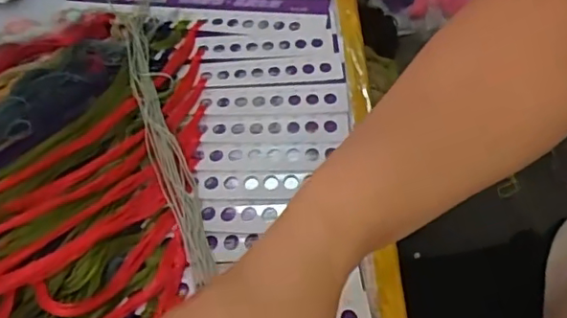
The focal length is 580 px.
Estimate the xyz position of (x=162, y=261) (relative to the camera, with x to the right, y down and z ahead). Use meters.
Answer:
(-0.074, 0.063, 0.358)

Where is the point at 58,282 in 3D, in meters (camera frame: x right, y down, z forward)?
(-0.130, 0.071, 0.340)

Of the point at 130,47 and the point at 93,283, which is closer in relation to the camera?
the point at 93,283

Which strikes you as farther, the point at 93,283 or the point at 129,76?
the point at 129,76

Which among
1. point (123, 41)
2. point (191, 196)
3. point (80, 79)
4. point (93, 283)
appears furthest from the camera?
point (123, 41)

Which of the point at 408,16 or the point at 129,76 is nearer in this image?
the point at 129,76

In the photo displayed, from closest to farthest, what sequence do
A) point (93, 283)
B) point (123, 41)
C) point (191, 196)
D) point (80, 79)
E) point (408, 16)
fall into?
1. point (93, 283)
2. point (191, 196)
3. point (80, 79)
4. point (123, 41)
5. point (408, 16)

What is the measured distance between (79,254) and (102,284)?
0.023 metres

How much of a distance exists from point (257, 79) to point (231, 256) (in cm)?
15.3

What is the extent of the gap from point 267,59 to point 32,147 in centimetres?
18.6

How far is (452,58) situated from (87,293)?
244 mm

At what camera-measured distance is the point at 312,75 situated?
44.8 cm

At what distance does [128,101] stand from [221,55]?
0.292ft

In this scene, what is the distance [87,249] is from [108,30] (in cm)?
21.6

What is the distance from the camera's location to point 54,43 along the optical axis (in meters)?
0.467

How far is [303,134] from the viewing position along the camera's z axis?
415mm

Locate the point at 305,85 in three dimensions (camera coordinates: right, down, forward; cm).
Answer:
(1.7, -5.6, 44.2)

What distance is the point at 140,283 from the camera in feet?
1.153

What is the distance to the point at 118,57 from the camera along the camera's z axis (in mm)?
462

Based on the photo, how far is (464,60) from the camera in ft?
0.986

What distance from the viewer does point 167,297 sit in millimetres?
347

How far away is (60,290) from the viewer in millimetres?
339

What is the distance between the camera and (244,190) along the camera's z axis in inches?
15.23
